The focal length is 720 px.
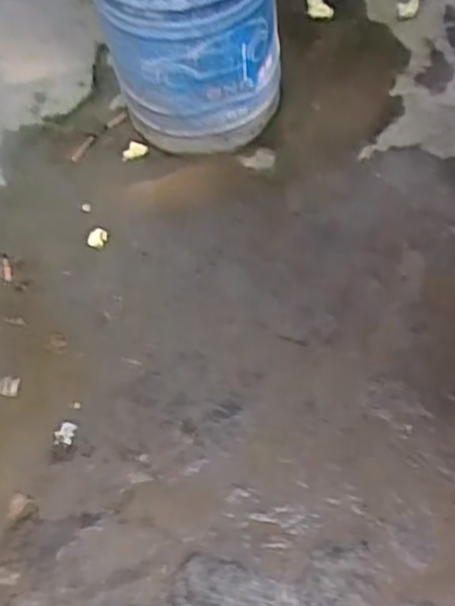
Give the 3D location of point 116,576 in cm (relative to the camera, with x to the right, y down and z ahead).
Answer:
(-15.3, 37.1, 94.6)

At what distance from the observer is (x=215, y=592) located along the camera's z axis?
909 mm

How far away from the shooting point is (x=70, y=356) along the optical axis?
1.146 m

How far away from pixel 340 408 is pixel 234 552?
0.870ft

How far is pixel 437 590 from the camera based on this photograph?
0.878 m

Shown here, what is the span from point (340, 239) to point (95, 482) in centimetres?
54.5

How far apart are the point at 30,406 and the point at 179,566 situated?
1.133ft

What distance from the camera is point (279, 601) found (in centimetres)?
88.9

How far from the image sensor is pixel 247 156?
128.6 cm

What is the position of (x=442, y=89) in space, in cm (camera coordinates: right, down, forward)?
(38.5, -37.0, 133.7)

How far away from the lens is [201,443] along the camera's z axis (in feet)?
3.377

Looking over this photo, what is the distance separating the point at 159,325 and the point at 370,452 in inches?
14.91

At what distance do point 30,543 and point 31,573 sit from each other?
0.143 ft

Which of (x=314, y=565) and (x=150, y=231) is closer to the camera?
(x=314, y=565)

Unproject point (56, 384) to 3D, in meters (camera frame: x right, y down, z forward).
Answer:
(-0.260, 0.128, 1.124)

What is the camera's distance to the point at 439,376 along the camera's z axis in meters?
1.039

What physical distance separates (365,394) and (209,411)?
0.232 metres

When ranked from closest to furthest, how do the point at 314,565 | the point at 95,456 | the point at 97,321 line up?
the point at 314,565 → the point at 95,456 → the point at 97,321

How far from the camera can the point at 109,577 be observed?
3.109 feet

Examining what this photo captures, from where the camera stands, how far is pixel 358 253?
117.7 centimetres

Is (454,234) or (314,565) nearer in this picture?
(314,565)

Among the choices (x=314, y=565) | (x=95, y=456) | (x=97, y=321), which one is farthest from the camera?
(x=97, y=321)

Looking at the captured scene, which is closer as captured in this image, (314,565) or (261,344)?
(314,565)
